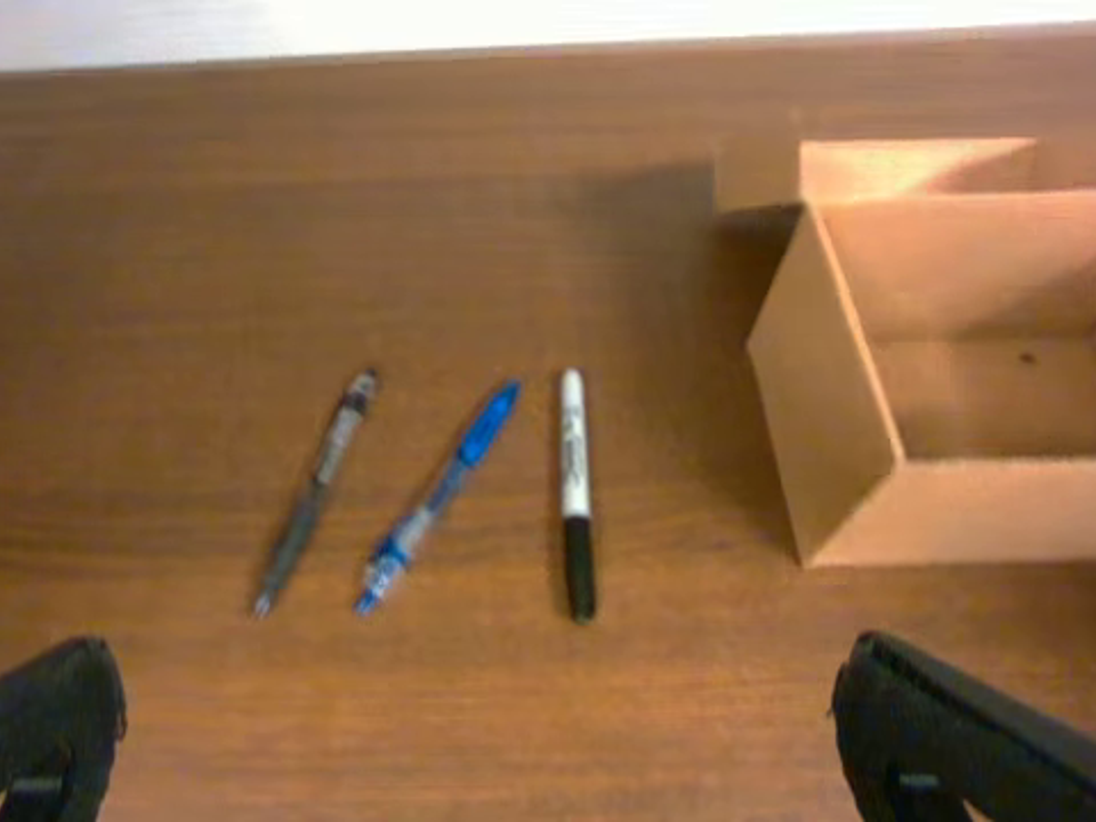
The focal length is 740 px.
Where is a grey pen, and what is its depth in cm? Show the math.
Pixel: (359, 396)
Opposite edges: (258, 617), (369, 371)
Size in the image = sqrt((369 - 258)**2 + (617 - 371)**2) = 270 px
Real size ~ 13.5 cm
Depth = focal length * real size / size in the image = 740 * 13.5 / 270 = 37.0 cm
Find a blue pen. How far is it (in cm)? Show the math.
Pixel: (389, 562)
Opposite edges: (357, 605), (520, 388)
Size in the image = sqrt((520 - 357)**2 + (605 - 388)**2) = 271 px
Real size ~ 13.5 cm
Depth = focal length * real size / size in the image = 740 * 13.5 / 271 = 36.9 cm
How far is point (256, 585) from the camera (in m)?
0.34
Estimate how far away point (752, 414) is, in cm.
38.6
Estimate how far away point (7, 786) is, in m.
0.07
